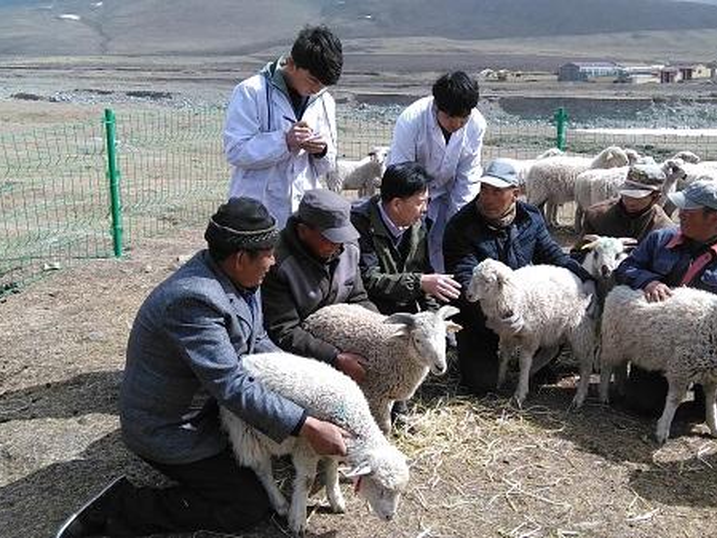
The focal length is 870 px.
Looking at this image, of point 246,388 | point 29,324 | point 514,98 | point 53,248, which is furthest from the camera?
point 514,98

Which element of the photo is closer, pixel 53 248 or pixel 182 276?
pixel 182 276

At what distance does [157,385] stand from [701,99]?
33.0 meters

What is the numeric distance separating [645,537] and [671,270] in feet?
6.26

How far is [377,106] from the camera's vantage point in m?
34.5

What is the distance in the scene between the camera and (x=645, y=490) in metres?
4.57

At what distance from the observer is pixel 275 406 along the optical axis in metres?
3.81

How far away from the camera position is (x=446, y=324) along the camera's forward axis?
4.74m

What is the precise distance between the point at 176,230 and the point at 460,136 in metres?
5.66

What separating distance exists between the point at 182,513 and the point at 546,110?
2995 centimetres

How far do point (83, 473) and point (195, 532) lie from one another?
3.00ft

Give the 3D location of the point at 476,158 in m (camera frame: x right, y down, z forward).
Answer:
(0.84, -0.79, 6.19)

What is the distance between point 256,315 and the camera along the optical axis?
431 cm

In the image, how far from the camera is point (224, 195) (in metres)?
13.6

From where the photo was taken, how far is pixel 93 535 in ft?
13.6

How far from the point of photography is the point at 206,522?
4.09m

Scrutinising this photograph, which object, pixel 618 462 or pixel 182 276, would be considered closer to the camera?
pixel 182 276

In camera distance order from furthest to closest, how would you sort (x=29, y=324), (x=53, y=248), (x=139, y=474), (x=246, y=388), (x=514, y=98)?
(x=514, y=98)
(x=53, y=248)
(x=29, y=324)
(x=139, y=474)
(x=246, y=388)

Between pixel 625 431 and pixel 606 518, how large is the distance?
108 centimetres

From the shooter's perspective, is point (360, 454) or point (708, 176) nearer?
point (360, 454)

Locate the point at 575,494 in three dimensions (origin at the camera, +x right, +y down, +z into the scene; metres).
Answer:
(1.15, 1.19, 4.56)

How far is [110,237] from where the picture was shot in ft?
33.7

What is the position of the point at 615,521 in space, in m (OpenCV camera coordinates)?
(1.28, 1.26, 4.29)
